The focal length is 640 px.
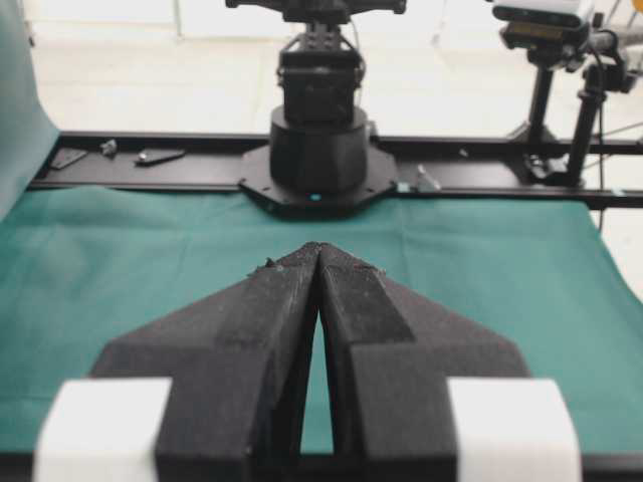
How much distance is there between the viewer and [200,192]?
718 millimetres

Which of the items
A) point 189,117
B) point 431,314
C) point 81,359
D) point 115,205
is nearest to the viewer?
point 431,314

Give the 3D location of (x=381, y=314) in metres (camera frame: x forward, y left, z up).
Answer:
(0.073, -0.008, -0.009)

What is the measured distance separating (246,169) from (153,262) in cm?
19.1

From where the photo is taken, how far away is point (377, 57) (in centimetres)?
320.9

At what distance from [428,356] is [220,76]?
2.944 meters

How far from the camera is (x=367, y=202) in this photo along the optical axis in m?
0.702

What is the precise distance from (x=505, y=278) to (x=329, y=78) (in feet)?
0.865

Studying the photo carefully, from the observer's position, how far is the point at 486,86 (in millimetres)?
2985

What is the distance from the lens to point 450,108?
2.766m

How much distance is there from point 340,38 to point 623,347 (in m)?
0.397

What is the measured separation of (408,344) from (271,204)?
62.8cm

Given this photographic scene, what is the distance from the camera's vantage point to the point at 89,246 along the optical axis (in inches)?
24.30

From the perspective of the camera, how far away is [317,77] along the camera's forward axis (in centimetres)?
64.4

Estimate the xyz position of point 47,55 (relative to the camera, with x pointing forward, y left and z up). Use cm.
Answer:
(297.3, 122.5, 84.7)

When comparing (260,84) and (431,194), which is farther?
(260,84)

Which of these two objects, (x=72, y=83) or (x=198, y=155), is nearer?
(x=198, y=155)

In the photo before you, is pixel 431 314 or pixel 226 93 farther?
pixel 226 93

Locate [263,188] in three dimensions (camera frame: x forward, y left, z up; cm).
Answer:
(70.6, 5.1, 5.4)

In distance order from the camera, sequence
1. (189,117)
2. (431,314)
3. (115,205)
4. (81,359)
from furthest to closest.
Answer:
1. (189,117)
2. (115,205)
3. (81,359)
4. (431,314)

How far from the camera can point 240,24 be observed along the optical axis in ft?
10.578

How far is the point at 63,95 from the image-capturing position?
2636 mm

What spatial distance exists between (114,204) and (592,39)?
575 mm
